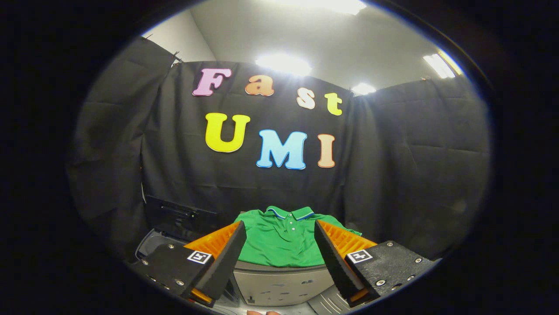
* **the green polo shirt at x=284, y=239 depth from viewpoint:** 34.7 cm
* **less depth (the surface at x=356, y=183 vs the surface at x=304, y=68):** the surface at x=356, y=183
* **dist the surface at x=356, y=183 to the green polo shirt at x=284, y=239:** 89.6 cm
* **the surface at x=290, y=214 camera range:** 49.7 cm
